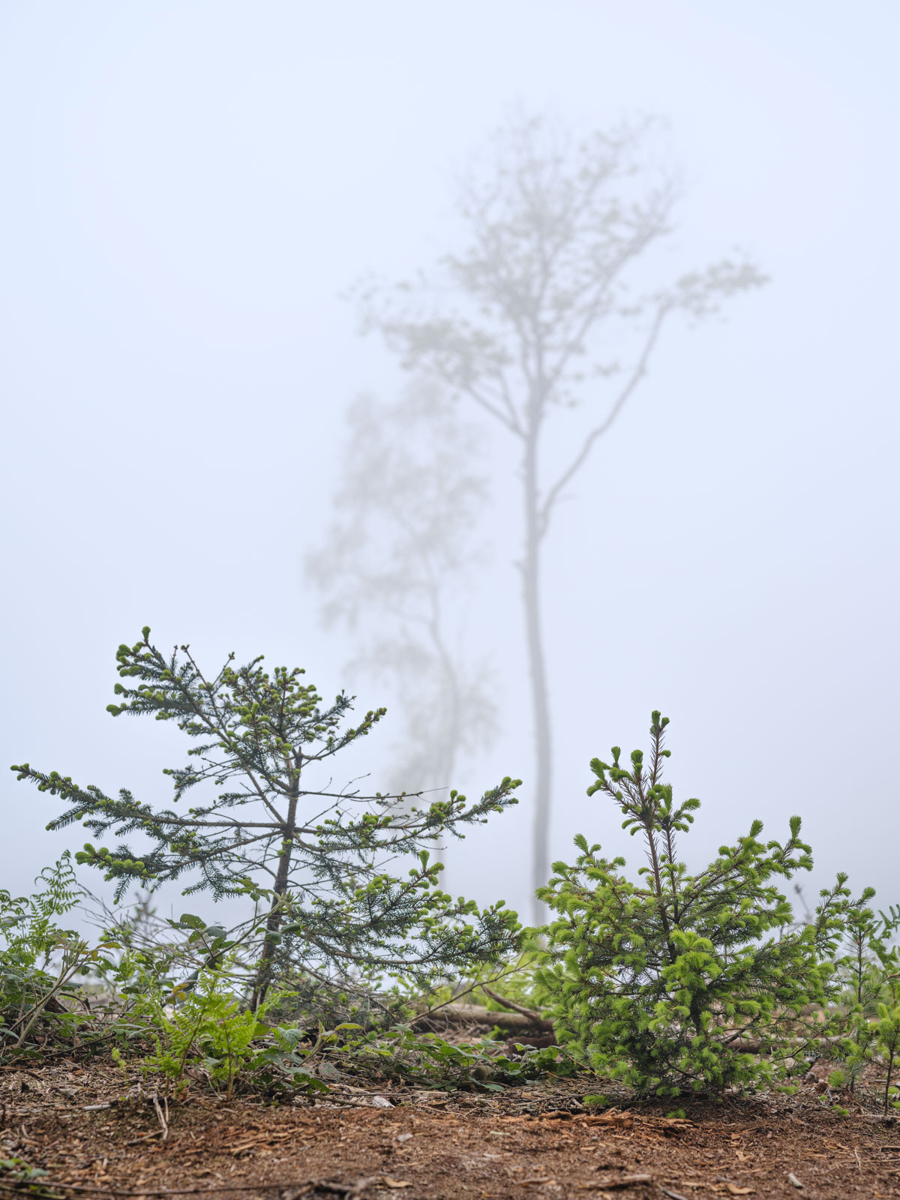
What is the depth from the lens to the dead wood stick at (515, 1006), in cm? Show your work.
Opposite edges: (482, 989), (543, 1019)
Physical size parallel to the image plane ≈ 26.5 cm
Apparent size = sqrt((543 - 482)^2 + (1019 - 989)^2) = 68 px
Focal length ≈ 800 px
Depth = focal length * physical size / apparent size = 800 * 26.5 / 68 = 311.8 cm
